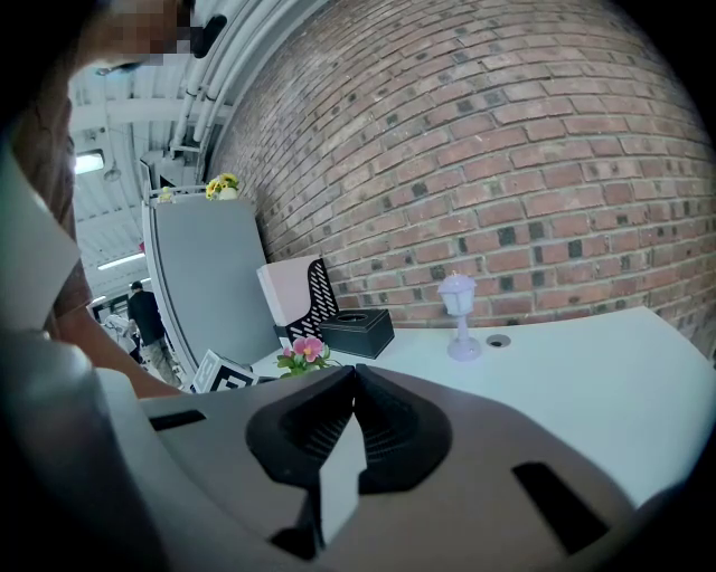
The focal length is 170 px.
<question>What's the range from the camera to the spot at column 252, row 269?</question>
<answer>772 millimetres</answer>
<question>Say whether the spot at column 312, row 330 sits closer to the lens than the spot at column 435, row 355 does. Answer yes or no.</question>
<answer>no</answer>
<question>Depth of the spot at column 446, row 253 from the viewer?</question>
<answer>419 millimetres</answer>
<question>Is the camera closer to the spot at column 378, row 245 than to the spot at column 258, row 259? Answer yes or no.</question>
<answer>yes</answer>
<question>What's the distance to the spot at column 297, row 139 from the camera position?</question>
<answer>584 millimetres</answer>
